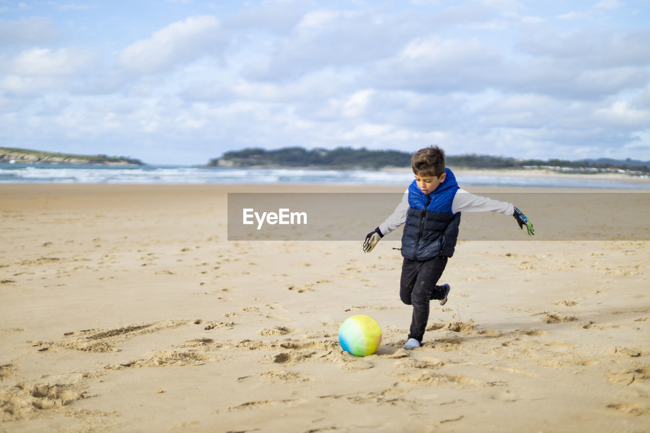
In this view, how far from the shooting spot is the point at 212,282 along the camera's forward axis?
6.54 m

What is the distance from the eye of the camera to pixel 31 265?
7539mm

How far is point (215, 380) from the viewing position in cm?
325

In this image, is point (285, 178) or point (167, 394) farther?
point (285, 178)

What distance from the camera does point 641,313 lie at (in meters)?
4.73

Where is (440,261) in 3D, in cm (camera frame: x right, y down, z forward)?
(95, 37, 397)

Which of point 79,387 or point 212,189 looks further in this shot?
point 212,189

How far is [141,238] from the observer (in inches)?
410

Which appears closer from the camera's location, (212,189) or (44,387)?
(44,387)

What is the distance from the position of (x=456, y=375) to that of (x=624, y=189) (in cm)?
3024

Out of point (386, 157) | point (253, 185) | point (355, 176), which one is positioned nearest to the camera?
point (253, 185)

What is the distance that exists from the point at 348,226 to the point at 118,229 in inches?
225

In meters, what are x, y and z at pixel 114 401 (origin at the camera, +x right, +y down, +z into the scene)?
(-1.28, 1.13, 2.91)

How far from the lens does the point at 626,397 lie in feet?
9.25

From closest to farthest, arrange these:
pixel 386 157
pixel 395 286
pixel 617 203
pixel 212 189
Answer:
1. pixel 395 286
2. pixel 617 203
3. pixel 212 189
4. pixel 386 157

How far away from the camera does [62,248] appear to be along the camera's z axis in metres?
9.08

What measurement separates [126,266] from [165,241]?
2.54 meters

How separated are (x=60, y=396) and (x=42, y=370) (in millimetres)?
577

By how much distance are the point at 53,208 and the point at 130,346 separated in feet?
44.8

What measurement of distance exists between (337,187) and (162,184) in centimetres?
1061

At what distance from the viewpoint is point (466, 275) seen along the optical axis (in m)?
6.94

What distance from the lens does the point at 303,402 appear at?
9.34 ft

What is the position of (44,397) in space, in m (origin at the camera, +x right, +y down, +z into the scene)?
(-1.73, 1.11, 2.94)
